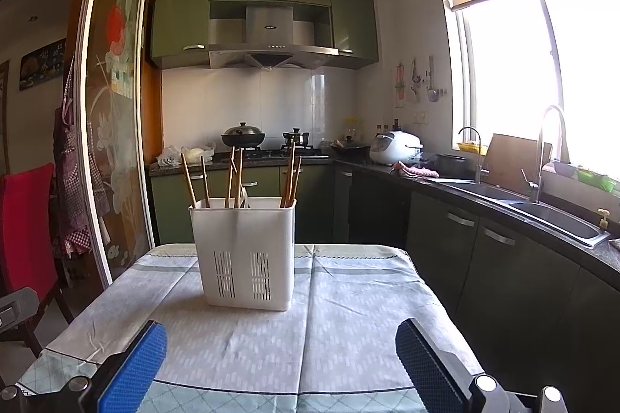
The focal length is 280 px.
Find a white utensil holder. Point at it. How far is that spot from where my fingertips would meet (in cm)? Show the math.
Where the fingertips would meet: at (280, 325), depth ≈ 12.9 cm
White utensil holder: at (243, 247), depth ≈ 38.0 cm
Forward = object depth − fingertip depth = 38.0 − 12.9 = 25.1 cm
Right of the fingertips ≈ -4.8 cm
Down from the fingertips ≈ -3.6 cm
Distance = √(forward² + right² + down²) = √(25.1² + (-4.8)² + (-3.6)²) = 25.8 cm
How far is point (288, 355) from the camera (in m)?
0.330
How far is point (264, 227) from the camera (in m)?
0.364
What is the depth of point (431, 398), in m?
0.075
